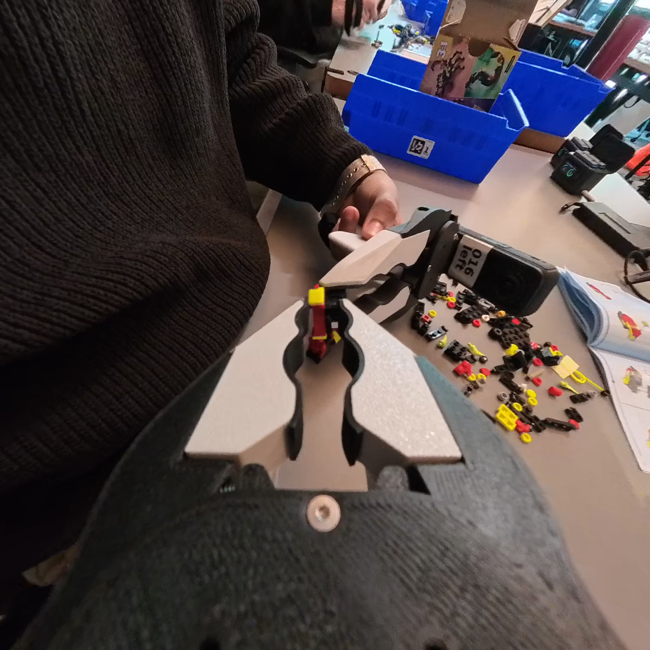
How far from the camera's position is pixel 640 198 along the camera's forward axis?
60.7 cm

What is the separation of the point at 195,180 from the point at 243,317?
0.115m

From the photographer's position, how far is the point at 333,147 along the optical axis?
0.938 feet

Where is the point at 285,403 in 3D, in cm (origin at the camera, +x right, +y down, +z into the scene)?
(-1.1, 2.2, 7.6)

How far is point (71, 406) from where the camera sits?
157mm

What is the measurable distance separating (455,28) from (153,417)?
0.703 m

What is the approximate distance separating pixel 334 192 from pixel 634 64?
2.873m

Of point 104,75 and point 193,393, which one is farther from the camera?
point 104,75

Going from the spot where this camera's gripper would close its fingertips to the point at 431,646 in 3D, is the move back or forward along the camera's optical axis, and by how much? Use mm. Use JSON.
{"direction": "back", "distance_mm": 116}

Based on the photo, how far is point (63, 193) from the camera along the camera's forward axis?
137 millimetres

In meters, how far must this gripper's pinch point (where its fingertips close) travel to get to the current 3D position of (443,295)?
0.220

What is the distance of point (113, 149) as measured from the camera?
0.157 m

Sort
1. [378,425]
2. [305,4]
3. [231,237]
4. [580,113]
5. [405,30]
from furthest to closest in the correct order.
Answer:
1. [405,30]
2. [305,4]
3. [580,113]
4. [231,237]
5. [378,425]

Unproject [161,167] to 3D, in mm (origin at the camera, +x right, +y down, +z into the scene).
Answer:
(-114, -110, 190)

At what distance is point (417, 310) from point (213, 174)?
0.784 ft

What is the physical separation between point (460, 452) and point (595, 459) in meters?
0.286

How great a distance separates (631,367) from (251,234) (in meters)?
0.443

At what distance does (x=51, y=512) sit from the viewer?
17.5 cm

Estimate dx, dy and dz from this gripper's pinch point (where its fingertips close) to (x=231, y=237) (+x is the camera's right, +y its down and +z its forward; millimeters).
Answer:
(-88, -68, 104)

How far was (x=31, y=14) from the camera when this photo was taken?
0.112 meters

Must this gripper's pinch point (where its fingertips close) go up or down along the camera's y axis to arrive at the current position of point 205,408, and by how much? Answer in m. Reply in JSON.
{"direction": "down", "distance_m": 0.037}

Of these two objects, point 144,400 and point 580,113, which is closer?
point 144,400

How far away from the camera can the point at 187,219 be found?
0.701 ft

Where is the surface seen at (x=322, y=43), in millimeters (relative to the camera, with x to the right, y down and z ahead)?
(-9, -844, 817)

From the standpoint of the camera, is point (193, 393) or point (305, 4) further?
point (305, 4)

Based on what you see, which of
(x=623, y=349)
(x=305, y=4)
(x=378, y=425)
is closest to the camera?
(x=378, y=425)

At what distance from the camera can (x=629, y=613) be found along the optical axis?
7.15 inches
